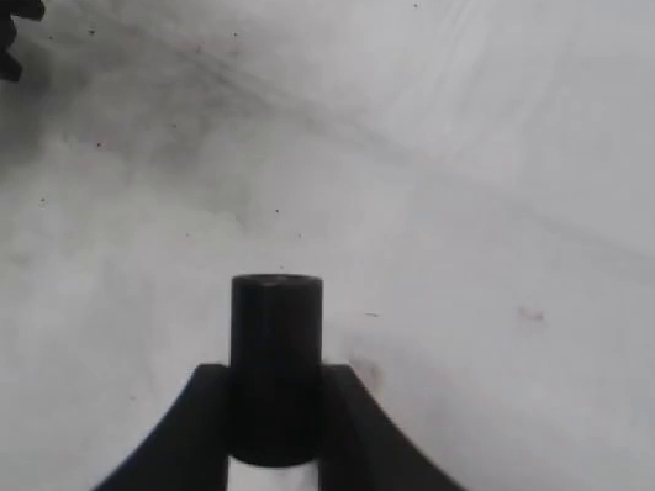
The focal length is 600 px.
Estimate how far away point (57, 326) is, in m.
0.238
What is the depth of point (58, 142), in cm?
25.3
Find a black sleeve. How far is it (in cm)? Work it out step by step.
Location: (275, 343)
Opposite edges: (230, 370), (321, 370)
Size in pixels = 321 - 230 = 91 px
Actual size ≈ 1.7 cm
Distance from the camera = focal length · actual size / size in pixels = 600 · 1.7 / 91 = 11.2 cm
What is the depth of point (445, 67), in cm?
28.4
